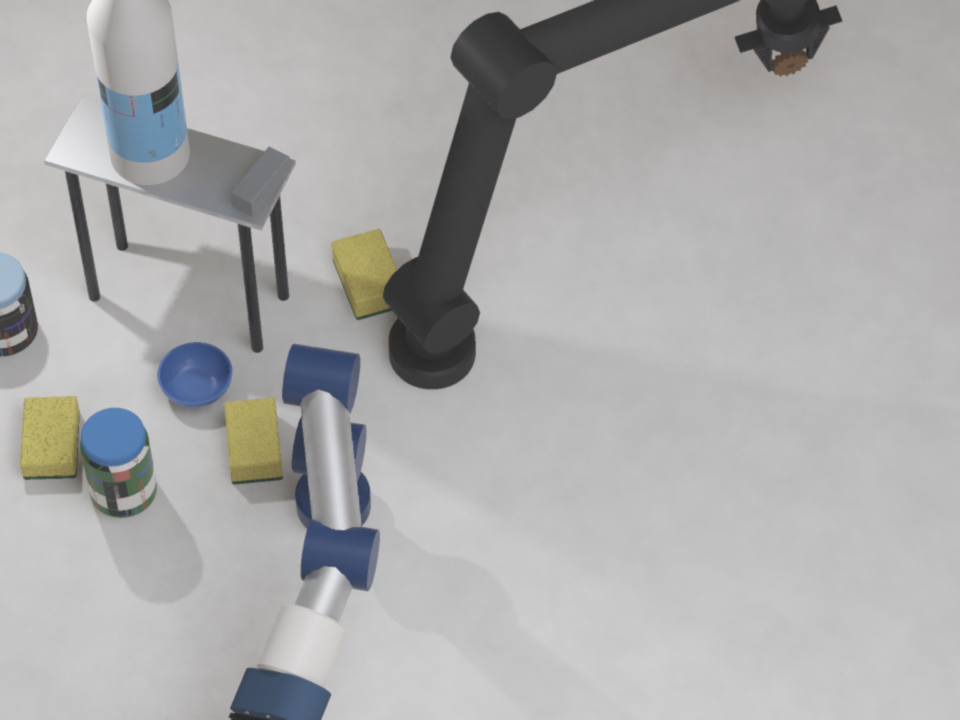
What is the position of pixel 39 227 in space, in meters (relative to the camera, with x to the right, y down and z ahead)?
(-0.527, -0.158, 3.461)

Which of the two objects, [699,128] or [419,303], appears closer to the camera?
[419,303]

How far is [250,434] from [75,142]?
1.243 feet

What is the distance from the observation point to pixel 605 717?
3.10 metres

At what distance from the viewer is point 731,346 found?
3367 mm

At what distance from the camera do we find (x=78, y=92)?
3.58 metres

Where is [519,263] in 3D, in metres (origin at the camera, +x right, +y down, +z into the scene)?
(0.047, -0.114, 3.433)

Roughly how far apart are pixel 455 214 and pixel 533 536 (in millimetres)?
376

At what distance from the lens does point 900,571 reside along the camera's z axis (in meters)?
3.20

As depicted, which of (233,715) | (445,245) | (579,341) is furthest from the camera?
(579,341)

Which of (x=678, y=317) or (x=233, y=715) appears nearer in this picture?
(x=233, y=715)

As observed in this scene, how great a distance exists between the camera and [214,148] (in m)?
3.20

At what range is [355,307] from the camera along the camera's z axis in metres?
3.37

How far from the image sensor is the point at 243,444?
3246 millimetres

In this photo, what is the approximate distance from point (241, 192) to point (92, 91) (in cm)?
52.2

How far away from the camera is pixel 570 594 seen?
3183 millimetres

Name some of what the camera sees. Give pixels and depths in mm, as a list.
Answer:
- gear (789, 63): 3377 mm
- bowl (194, 374): 3339 mm

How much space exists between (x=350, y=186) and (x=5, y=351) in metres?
0.47
